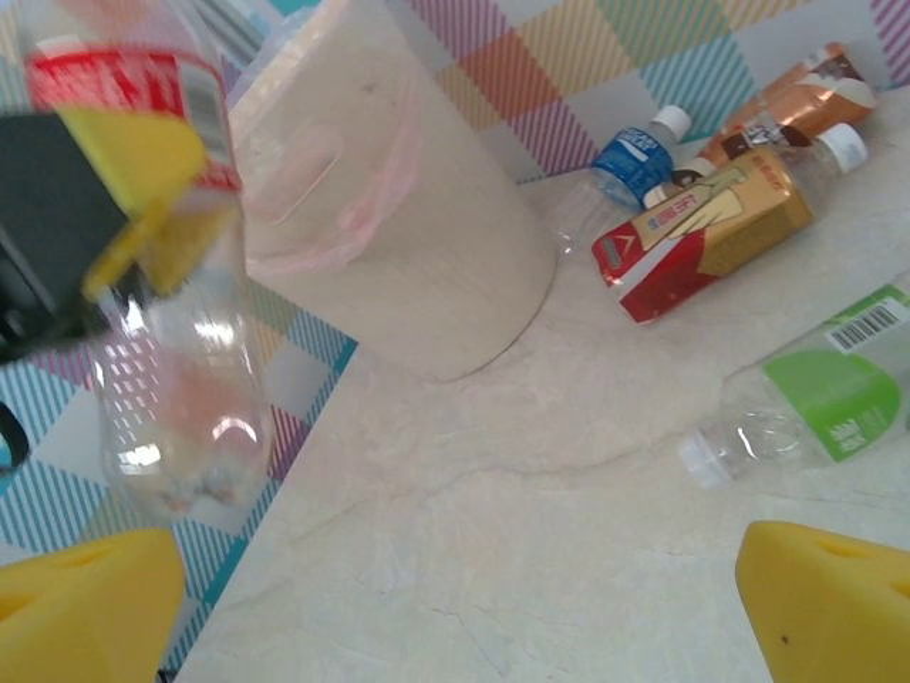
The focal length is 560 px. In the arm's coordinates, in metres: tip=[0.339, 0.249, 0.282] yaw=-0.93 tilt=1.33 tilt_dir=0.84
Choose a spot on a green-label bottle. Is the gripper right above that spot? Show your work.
Green-label bottle: pixel (825, 400)
Going straight down, the gripper lands: below the image
Gap right in the image ≈ 0.063 m
Gap up in the image ≈ 0.133 m
Image right, in the arm's axes = (cos(yaw), sin(yaw)) = (cos(-0.93), sin(-0.93)) = (0.598, -0.802)
Image up, in the arm's axes = (-sin(yaw), cos(yaw)) = (0.802, 0.598)
Move = gap right * image right + gap up * image up = 0.063 * (0.598, -0.802) + 0.133 * (0.802, 0.598) = (0.144, 0.029) m
Target = tip + move = (0.339, 0.249) + (0.144, 0.029) = (0.483, 0.278) m
Distance to move = sqrt(0.144^2 + 0.029^2) = 0.147 m
Lined up (within 0.02 m)? 0.147 >= 0.02, so no
